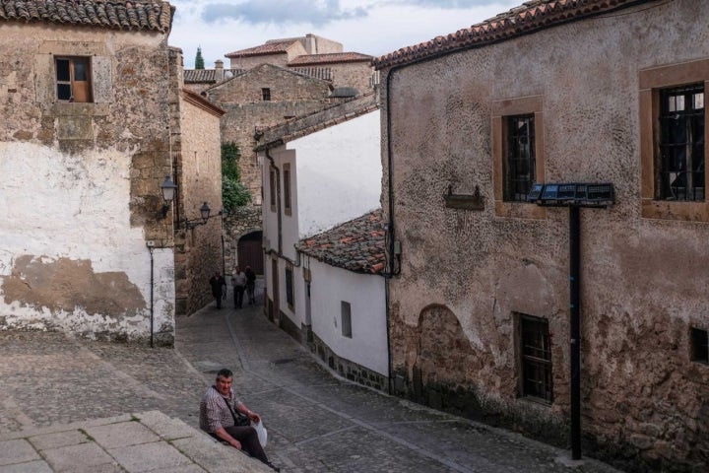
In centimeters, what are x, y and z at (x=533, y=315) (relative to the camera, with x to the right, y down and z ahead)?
(235, 104, 1118)

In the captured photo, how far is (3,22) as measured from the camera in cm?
1523

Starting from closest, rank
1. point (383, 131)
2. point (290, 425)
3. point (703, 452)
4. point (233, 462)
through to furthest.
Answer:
point (233, 462) < point (703, 452) < point (290, 425) < point (383, 131)

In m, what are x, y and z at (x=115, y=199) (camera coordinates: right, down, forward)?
(-4.45, -0.69, 15.87)

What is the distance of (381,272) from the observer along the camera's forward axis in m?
14.9

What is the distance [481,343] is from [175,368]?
18.2ft

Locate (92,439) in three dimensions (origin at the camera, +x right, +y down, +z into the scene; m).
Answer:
(-2.32, 1.80, 7.52)

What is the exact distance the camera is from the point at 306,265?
1980 centimetres

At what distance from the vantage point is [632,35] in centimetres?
931

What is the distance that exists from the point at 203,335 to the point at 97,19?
942 centimetres

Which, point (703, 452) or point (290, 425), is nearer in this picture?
point (703, 452)

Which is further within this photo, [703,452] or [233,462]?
[703,452]

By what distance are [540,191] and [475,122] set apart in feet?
5.93

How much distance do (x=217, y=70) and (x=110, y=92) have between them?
1211 inches

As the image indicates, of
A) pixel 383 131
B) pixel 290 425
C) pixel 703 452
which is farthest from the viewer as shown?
pixel 383 131

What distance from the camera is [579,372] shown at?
407 inches

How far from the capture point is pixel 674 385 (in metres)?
9.04

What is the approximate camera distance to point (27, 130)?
1540cm

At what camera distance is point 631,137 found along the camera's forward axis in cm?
945

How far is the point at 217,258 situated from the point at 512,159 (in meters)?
22.0

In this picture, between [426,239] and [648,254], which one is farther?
[426,239]

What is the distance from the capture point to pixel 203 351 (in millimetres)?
19562

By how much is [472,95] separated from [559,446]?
495cm
